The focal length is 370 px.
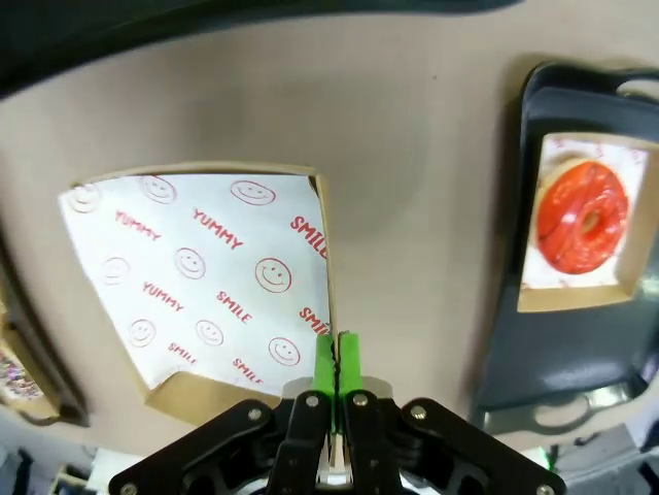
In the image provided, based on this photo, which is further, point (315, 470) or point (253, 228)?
point (253, 228)

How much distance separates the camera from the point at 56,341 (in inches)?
14.29

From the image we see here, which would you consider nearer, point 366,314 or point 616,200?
point 616,200

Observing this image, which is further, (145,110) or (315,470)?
(145,110)

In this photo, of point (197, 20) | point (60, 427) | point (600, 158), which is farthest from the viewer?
point (60, 427)

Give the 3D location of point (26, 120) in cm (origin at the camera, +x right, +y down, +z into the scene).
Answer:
(-27.3, -12.2, 23.9)

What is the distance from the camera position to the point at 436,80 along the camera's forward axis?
0.233 meters

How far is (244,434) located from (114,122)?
0.262 meters

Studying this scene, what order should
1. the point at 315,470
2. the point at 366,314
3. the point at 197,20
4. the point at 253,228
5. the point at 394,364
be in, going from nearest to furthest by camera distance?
the point at 315,470, the point at 253,228, the point at 197,20, the point at 366,314, the point at 394,364

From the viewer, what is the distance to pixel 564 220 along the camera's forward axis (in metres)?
0.231

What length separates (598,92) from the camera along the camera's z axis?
219mm

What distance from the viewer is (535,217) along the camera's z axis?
9.42 inches

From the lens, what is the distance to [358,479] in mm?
72

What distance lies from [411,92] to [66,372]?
1.660 ft

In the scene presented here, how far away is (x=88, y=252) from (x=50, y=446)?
3.103 meters

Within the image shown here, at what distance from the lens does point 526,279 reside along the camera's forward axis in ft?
0.930

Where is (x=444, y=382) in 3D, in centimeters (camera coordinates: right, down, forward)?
(12.0, 13.2, 36.8)

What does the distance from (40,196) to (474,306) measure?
1.374 feet

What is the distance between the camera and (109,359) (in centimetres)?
36.9

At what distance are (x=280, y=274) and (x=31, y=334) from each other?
1.272ft

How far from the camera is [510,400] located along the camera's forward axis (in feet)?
1.240

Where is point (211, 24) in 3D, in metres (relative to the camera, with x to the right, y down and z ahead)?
(-0.082, -0.160, 0.215)

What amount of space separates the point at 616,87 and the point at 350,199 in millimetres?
236
